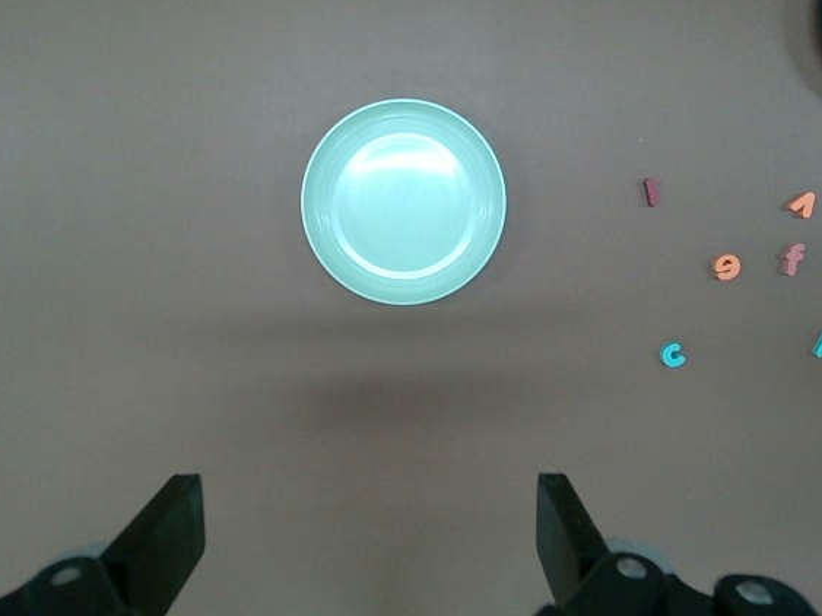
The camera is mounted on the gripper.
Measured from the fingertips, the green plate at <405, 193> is 16.7 inches away.
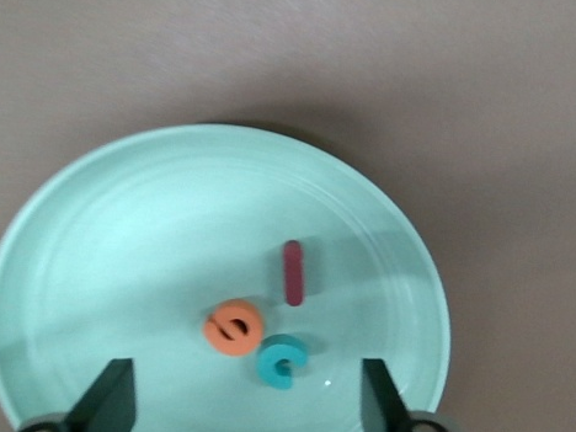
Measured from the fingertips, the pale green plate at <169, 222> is 2.9 inches away.
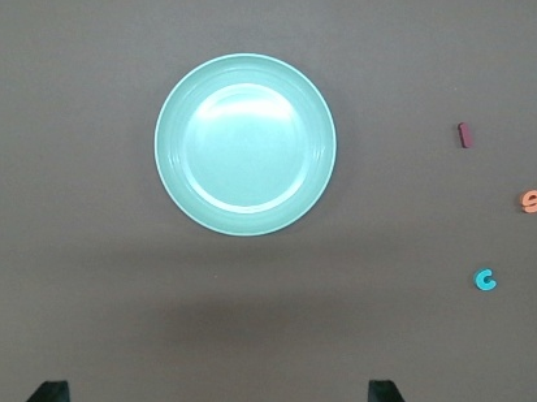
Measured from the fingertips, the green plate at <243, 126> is 16.8 inches away.
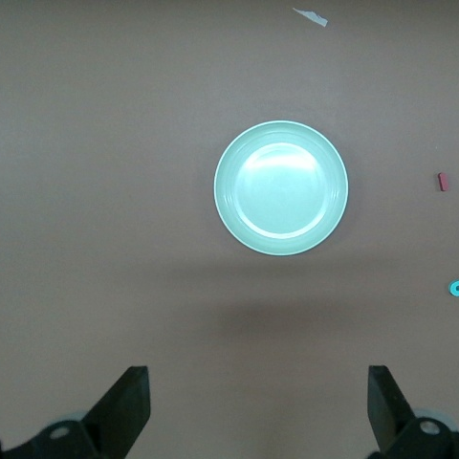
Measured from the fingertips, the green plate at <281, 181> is 16.7 inches away.
